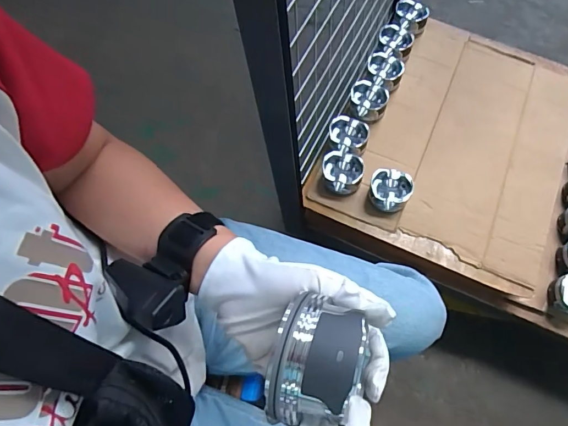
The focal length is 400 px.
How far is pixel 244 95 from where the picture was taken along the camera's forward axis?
128.4 centimetres

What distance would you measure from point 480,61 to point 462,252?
0.53 m

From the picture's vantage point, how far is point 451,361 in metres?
0.96

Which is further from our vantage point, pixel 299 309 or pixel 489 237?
pixel 489 237

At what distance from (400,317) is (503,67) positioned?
793mm

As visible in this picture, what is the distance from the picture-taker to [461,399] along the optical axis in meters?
0.91

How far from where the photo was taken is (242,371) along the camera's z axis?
511mm

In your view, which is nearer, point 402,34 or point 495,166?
point 495,166

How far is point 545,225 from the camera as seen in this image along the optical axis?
0.77 meters

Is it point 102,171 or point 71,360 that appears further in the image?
point 102,171

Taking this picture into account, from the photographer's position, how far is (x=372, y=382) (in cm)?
28.5

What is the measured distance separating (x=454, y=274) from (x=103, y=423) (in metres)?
0.68

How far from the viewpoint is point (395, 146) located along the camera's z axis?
896mm

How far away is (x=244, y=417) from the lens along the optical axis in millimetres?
478

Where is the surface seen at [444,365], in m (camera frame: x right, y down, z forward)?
(0.399, 0.376, 0.954)

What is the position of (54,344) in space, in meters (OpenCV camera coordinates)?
(-0.121, 0.071, 0.243)

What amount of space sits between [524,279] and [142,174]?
71.5cm

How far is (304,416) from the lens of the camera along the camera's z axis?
10.38 inches

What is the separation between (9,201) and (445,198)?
78.1 centimetres

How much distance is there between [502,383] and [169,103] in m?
1.28

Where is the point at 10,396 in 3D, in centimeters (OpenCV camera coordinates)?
(-14.1, 9.6, 24.1)

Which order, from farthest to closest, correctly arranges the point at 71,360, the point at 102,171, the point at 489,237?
1. the point at 489,237
2. the point at 102,171
3. the point at 71,360

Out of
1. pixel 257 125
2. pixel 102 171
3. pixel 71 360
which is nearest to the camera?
pixel 71 360
